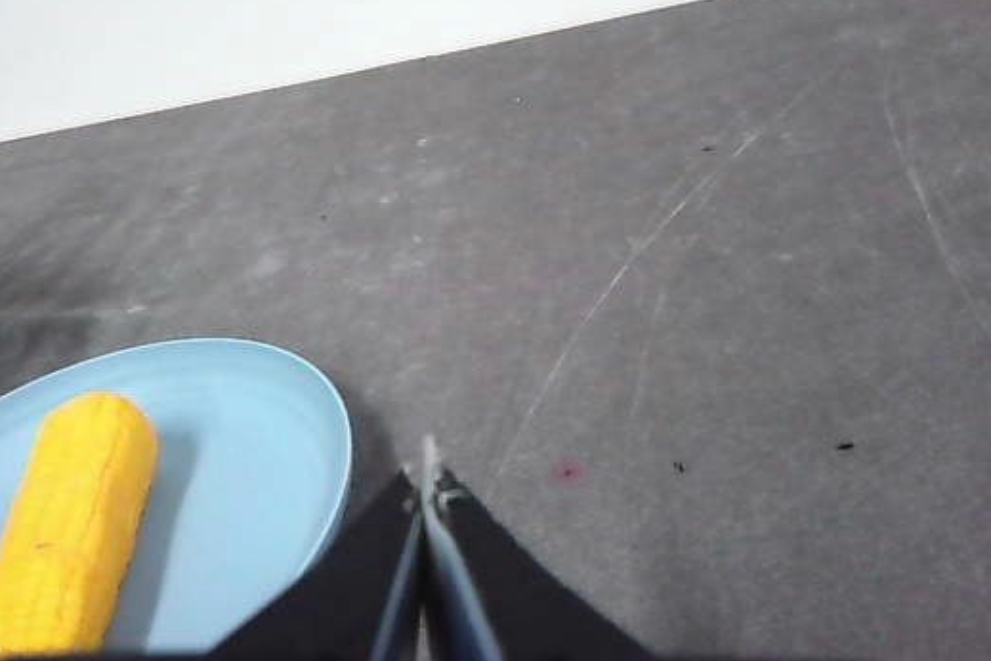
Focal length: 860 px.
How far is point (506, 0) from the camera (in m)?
0.72
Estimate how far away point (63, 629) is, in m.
0.25
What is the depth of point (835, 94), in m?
0.50
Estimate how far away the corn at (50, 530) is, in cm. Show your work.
Physical span ≈ 4.1 cm
Opposite edges: (7, 517), (130, 556)
Span in the image = √((130 - 7)² + (556 - 517)²) = 129 px
Depth = focal length · physical span / span in the image = 860 · 4.1 / 129 = 27.3 cm
